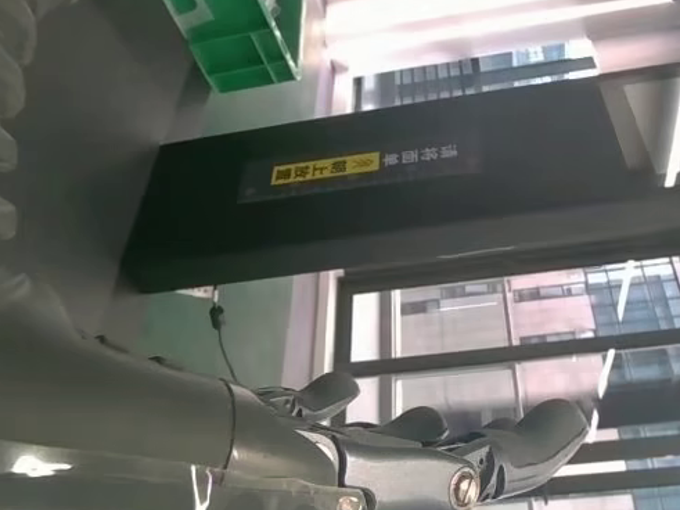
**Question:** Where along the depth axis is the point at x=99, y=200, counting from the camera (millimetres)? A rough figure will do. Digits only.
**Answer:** 486

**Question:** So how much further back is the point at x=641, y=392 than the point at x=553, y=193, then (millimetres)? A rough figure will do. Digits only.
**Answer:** 2414

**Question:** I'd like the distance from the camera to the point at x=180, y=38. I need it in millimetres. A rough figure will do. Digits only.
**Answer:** 662

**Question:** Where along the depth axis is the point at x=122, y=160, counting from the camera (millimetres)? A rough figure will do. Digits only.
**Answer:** 522

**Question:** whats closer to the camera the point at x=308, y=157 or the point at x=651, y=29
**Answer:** point at x=308, y=157

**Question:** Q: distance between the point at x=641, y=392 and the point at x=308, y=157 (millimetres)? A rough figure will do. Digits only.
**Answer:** 2907

